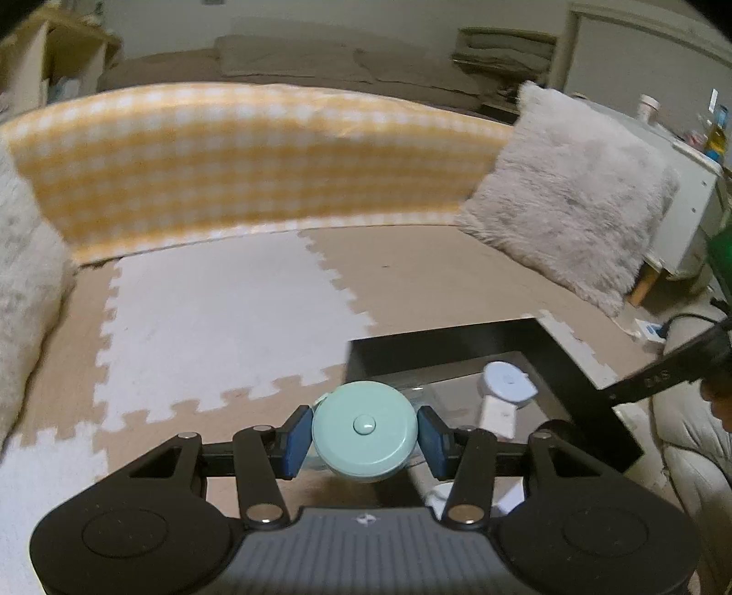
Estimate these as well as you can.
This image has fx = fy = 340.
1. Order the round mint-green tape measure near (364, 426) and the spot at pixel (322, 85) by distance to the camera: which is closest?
the round mint-green tape measure near (364, 426)
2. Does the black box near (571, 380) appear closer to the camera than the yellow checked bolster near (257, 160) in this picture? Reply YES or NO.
YES
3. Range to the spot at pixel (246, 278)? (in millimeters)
400 mm
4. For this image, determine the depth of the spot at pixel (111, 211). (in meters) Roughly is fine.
0.35 m
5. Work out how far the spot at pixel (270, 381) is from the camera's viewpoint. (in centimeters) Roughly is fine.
29 cm
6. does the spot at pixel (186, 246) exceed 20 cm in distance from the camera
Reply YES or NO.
YES
